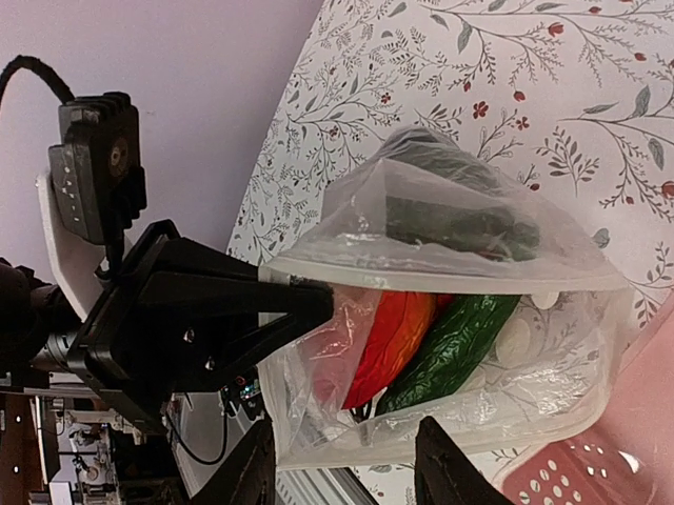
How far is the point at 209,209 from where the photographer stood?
2.144ft

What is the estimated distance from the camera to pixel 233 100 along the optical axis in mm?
586

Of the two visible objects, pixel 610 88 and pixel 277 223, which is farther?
pixel 277 223

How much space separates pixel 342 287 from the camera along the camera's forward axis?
0.550 ft

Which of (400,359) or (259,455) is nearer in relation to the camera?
(259,455)

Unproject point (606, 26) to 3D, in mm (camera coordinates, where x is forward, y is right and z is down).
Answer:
(192, 213, -179)

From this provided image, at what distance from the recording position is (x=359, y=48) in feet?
1.409

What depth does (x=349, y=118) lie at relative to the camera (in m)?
0.425

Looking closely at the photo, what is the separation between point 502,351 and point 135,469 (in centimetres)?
391.0

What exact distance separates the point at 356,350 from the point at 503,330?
0.399 feet

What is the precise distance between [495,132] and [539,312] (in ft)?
0.499

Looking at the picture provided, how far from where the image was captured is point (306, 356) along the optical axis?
0.176 meters

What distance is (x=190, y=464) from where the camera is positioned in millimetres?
731

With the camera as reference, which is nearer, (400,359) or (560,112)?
(400,359)

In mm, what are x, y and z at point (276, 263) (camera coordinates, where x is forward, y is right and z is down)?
(146, -26, 5)

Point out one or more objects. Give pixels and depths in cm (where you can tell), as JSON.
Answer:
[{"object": "long green cucumber", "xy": [453, 342], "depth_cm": 19.0}, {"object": "zip-top bag", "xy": [463, 264]}, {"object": "fake food", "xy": [413, 346], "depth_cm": 18.8}]

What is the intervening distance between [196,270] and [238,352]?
1.71 inches

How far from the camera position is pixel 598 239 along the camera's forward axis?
200 mm
